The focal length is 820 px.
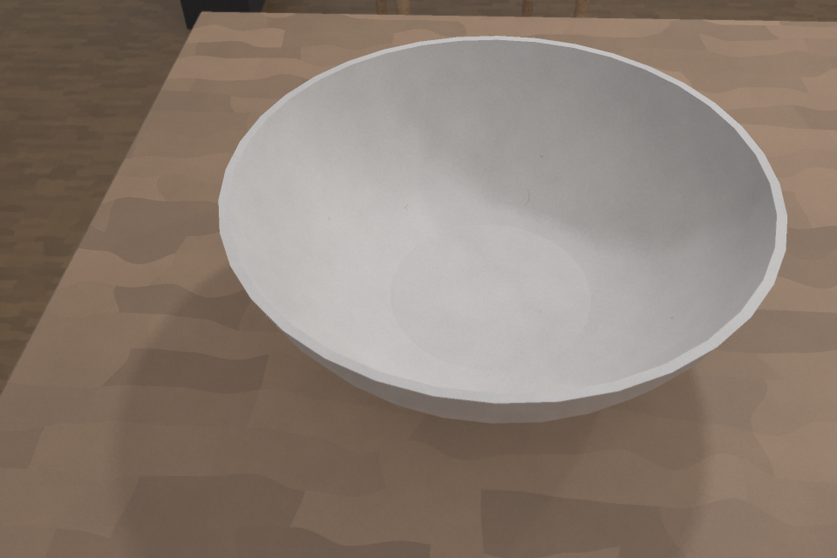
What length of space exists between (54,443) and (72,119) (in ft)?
6.095

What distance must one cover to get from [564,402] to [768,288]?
0.233 ft

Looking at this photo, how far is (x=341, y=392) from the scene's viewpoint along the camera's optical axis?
0.277 meters

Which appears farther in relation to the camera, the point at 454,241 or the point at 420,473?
the point at 454,241

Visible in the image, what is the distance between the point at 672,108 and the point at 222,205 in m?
0.166

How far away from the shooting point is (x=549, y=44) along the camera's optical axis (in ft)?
1.050

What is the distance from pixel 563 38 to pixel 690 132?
0.159 m

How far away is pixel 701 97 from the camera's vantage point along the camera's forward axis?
0.959 ft

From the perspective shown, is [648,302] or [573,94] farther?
[573,94]

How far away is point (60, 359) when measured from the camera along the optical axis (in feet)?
0.949

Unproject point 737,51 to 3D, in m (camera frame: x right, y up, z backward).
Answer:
(0.165, 0.118, -0.423)

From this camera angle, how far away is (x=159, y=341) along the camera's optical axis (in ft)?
0.966

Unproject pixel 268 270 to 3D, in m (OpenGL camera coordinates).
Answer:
(-0.049, 0.003, -0.266)

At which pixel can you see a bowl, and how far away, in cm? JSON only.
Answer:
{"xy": [502, 226], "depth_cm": 32.7}

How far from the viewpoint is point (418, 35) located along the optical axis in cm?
44.1

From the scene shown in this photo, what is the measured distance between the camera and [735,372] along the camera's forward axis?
0.279 m

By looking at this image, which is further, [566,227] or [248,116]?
[248,116]

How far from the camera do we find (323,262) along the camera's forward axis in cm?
29.7
